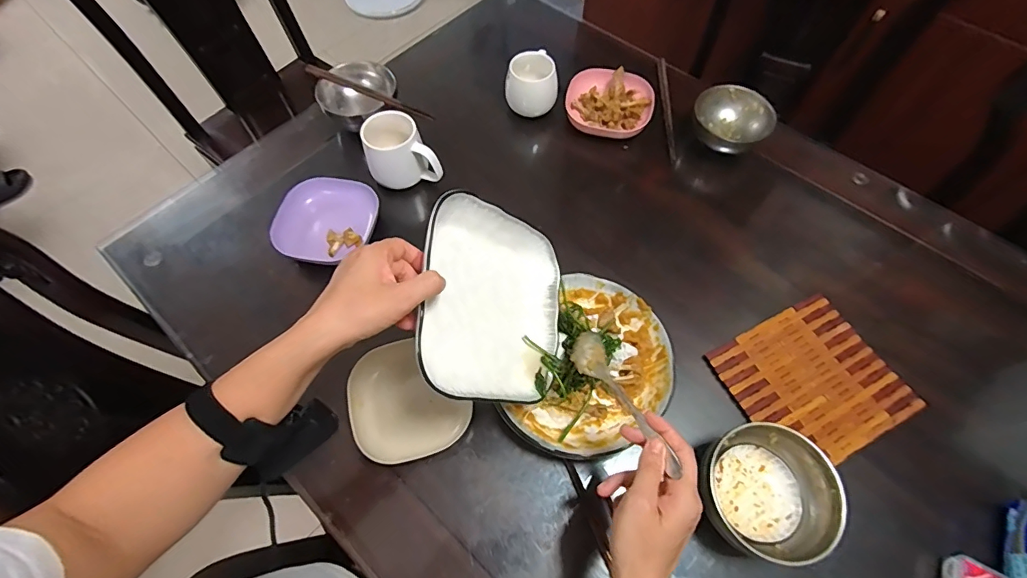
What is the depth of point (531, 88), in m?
0.754
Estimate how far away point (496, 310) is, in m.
0.466
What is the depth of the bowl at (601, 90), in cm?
80.2
